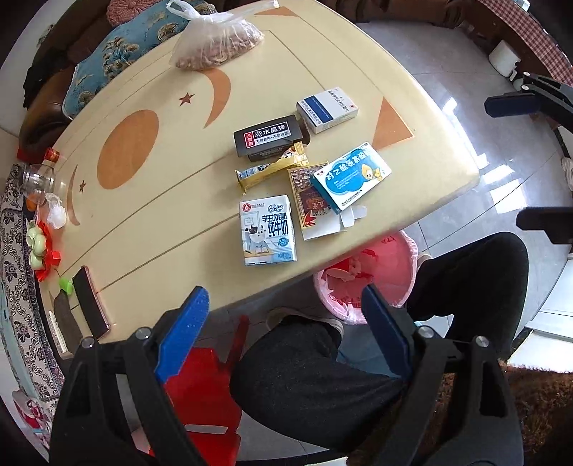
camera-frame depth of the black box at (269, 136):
0.306 m
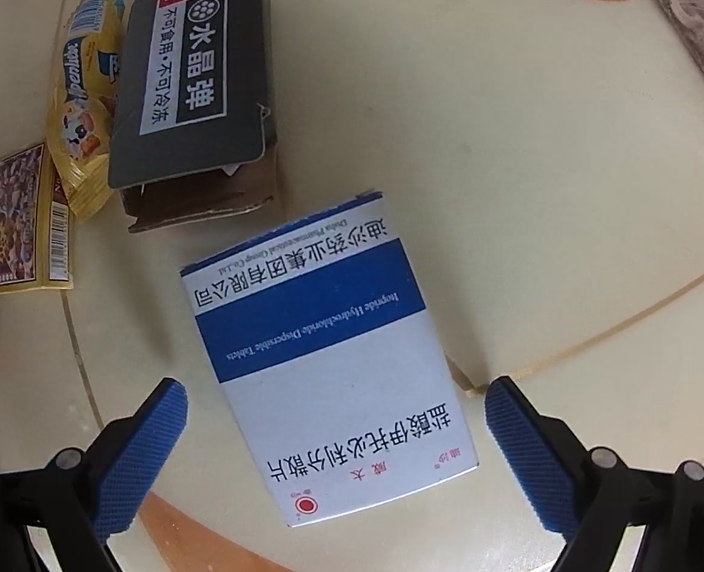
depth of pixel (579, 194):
0.116 m
